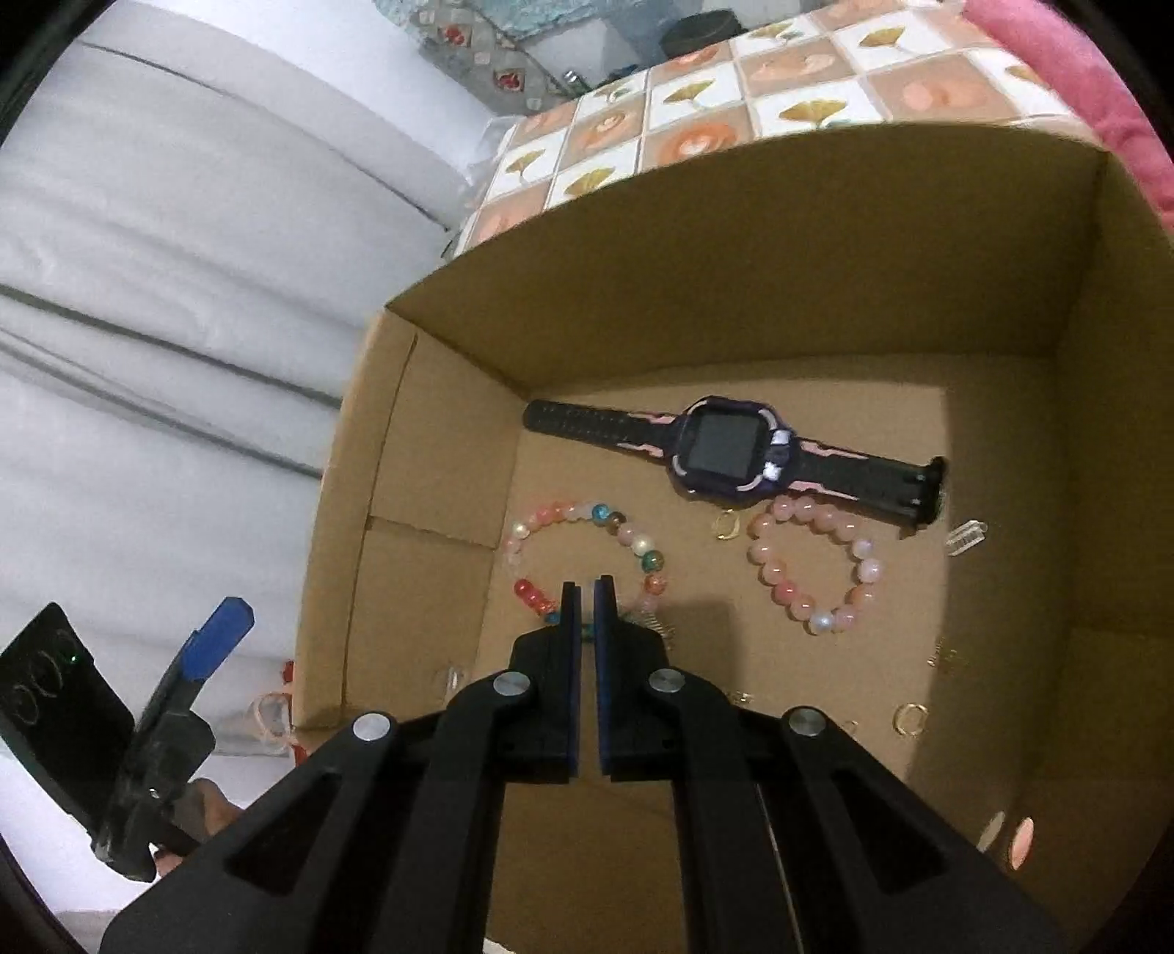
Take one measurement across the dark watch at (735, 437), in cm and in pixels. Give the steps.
Real size ≈ 4.2 cm
Edges: (726, 502), (741, 401)
Apparent size = √((741 − 726)² + (502 − 401)²) = 102 px
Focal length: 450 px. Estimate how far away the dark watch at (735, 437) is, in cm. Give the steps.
Distance from the camera = focal length × real size ÷ apparent size = 450 × 4.2 ÷ 102 = 18.5 cm
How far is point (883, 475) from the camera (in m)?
0.140
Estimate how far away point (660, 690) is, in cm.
7.6
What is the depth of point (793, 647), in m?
0.153
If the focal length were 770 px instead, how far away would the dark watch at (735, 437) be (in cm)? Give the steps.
Distance from the camera = focal length × real size ÷ apparent size = 770 × 4.2 ÷ 102 = 31.7 cm
